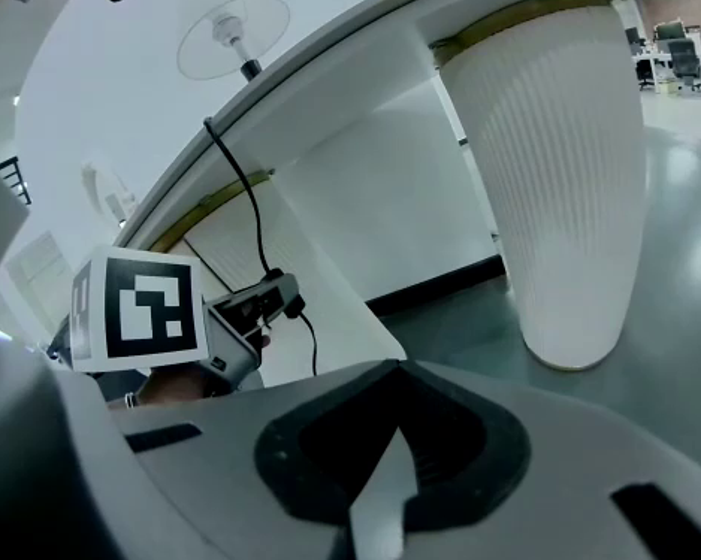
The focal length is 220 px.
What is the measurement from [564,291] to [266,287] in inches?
17.55

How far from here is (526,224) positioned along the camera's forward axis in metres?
0.263

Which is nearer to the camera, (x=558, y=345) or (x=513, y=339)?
(x=558, y=345)

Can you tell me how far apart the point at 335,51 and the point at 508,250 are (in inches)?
15.89

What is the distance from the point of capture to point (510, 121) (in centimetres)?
17.7

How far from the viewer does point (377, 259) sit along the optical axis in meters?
0.844

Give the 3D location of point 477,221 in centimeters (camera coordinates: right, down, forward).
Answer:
(42.4, -19.3, 66.4)

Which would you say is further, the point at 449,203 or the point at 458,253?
the point at 458,253

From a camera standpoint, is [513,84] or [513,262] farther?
[513,262]

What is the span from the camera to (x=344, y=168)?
66.2 centimetres

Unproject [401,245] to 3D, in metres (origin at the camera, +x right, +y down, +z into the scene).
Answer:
(0.180, -0.123, 0.786)

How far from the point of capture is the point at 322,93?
19.9cm

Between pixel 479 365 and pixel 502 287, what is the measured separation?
32.0cm

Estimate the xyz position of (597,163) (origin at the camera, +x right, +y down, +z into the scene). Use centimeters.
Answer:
(27.7, -12.9, 14.1)

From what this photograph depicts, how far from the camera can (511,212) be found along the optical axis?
0.276 m

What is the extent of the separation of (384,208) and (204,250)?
1.773ft

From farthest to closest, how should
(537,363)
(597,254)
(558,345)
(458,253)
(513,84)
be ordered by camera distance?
(458,253) → (537,363) → (558,345) → (597,254) → (513,84)

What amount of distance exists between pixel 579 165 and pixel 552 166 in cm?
3.3

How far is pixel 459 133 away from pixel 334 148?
38.4cm

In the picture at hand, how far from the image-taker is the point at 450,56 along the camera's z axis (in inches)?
6.92

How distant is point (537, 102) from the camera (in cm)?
13.9

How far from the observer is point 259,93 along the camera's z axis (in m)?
0.156

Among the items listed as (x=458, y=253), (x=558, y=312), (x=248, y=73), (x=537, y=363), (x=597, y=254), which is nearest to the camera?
(x=597, y=254)
